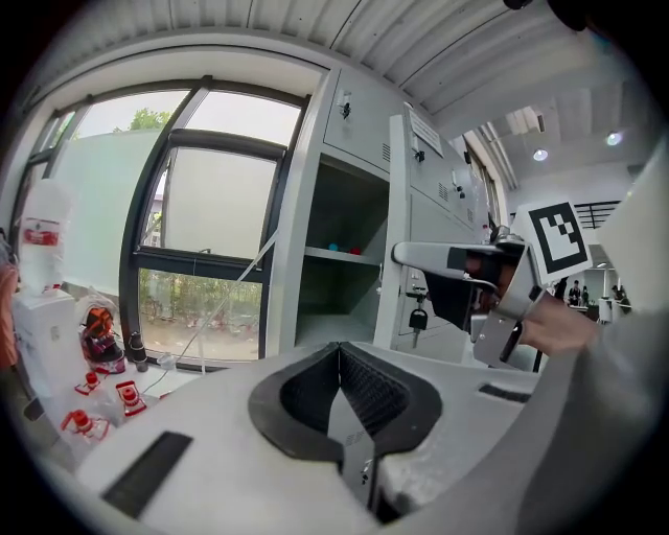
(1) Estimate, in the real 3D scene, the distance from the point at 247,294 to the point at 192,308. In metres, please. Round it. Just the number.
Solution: 0.39
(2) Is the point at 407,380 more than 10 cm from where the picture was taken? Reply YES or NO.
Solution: NO.
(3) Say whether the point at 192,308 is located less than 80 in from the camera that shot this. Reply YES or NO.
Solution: YES.
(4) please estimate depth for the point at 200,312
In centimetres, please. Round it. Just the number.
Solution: 83
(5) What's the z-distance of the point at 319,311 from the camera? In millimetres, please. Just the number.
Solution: 598
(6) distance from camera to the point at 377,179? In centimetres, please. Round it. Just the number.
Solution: 39
